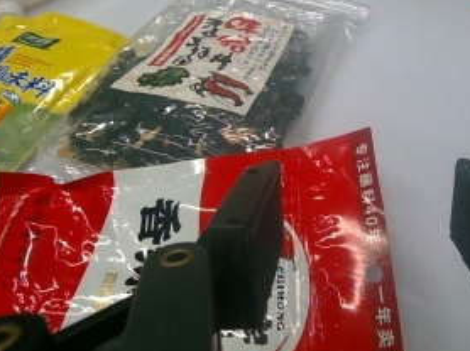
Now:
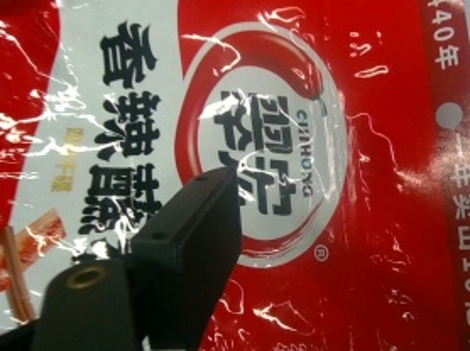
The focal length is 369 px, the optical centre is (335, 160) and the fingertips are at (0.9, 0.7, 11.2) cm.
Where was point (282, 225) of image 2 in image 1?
out of view
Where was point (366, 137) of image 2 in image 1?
[322, 287]
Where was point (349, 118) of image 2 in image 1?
[311, 273]
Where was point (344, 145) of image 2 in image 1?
[307, 293]
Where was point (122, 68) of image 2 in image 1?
[154, 230]
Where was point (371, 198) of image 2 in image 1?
[324, 331]
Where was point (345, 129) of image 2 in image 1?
[309, 281]
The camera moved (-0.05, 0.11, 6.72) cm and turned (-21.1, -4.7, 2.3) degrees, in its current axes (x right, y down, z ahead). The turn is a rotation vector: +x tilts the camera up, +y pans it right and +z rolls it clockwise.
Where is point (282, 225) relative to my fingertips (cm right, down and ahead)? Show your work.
In image 1: out of view, so can't triangulate
Estimated depth ≈ 13.6 cm
Right of the camera = (x − centre x) × depth / focal length = (282 − 335) × 13.6 / 369 = -2.0 cm
Down from the camera = (y − centre y) × depth / focal length = (225 − 160) × 13.6 / 369 = 2.4 cm
Offset = (right, down, depth) − fingertips = (-2.0, 2.4, 13.6) − (0.9, 0.7, 11.2) = (-2.9, 1.7, 2.4) cm
Between the fingers? no
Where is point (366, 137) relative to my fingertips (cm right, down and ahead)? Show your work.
In image 1: (322, 287)
Lens distortion: small
With the camera's turn undone = (322, 287) rotated by (21.1, 4.7, -2.3) degrees = (355, 146)
Shift in x = 355 − 366 = -11 px
Pixels from centre = 355 − 335 = 20 px
Depth = (focal length × move right − pixels from centre × move ahead) / shift = (369 × (-0.05) − 20 × 6.72) / (-11) = (-18.45 − 134.4) / (-11) = -152.85 / (-11) = 13.9 cm
Right of the camera = (x − centre x) × depth / focal length = (366 − 335) × 13.9 / 369 = 1.2 cm
Down from the camera = (y − centre y) × depth / focal length = (137 − 160) × 13.9 / 369 = -0.9 cm
Offset = (right, down, depth) − fingertips = (1.2, -0.9, 13.9) − (0.9, 0.7, 11.2) = (0.3, -1.6, 2.7) cm
Between the fingers? no
